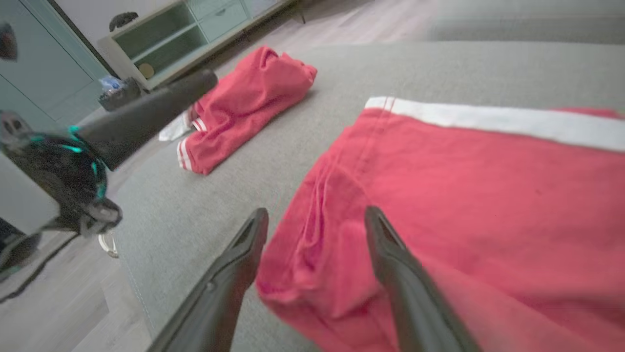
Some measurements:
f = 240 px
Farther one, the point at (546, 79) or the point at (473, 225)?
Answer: Looks like the point at (546, 79).
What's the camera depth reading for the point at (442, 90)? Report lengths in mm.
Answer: Estimated at 224 millimetres.
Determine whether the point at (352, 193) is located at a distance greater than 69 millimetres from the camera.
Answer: yes
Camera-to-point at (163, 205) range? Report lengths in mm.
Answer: Looks like 286 millimetres.
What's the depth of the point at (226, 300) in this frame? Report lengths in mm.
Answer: Approximately 68 millimetres.
